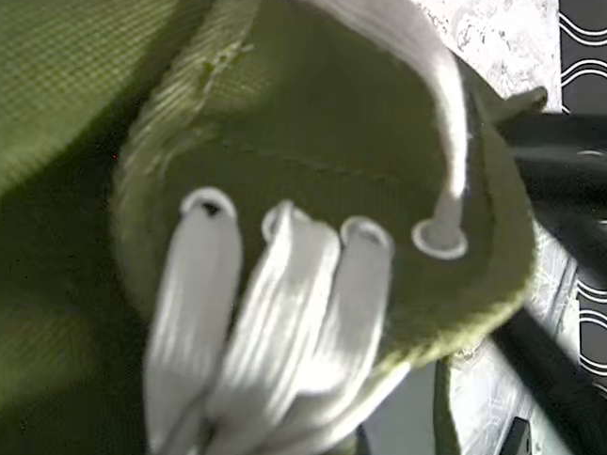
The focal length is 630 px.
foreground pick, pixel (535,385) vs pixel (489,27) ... pixel (535,385)
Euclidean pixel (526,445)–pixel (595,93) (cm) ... 27.4
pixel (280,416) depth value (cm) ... 8.4
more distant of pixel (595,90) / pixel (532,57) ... pixel (595,90)
